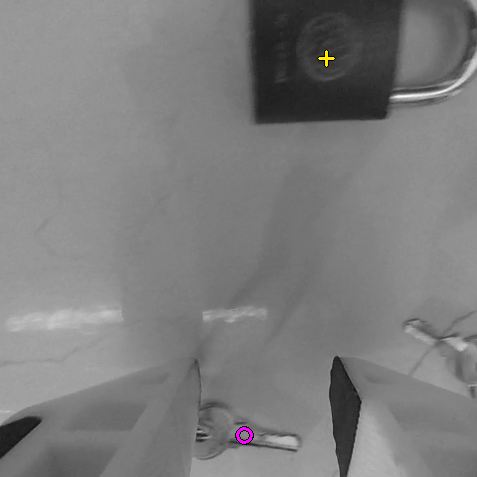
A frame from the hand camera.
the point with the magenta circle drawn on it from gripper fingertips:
28 millimeters
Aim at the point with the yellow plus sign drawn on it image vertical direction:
Up
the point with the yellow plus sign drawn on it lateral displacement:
Right: 9 millimeters
